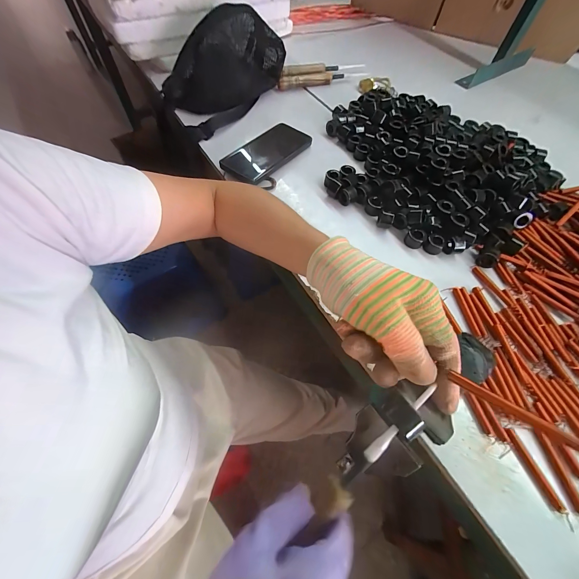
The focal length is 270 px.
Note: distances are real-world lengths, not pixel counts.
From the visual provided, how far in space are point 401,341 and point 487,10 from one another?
3.172 feet

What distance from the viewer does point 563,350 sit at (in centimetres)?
32.1

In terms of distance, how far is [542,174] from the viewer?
1.476 feet

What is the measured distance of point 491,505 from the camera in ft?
0.820

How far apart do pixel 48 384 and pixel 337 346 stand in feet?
3.021

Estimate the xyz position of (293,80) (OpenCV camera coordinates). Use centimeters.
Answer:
(0.9, -44.7, 57.8)

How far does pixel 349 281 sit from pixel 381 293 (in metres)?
0.025

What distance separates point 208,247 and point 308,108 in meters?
0.701

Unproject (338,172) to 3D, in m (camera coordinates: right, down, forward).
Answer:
(0.079, -0.190, 0.439)

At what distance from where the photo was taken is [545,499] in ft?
0.835

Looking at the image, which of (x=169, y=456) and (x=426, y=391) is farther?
(x=169, y=456)

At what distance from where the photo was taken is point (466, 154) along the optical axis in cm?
43.8

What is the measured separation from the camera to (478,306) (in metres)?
0.345

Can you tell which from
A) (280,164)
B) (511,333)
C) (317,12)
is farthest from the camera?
(317,12)

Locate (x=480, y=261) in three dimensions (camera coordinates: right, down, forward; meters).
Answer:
(0.268, -0.039, 0.377)

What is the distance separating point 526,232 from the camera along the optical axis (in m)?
0.397

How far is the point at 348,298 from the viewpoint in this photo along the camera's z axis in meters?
0.204

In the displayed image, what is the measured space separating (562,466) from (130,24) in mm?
934

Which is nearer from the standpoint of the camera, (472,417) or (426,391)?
(426,391)

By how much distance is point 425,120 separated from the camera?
482mm

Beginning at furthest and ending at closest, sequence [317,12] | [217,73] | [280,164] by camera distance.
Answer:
[317,12] > [217,73] > [280,164]

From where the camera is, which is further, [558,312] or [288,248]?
[558,312]

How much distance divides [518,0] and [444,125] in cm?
48.2
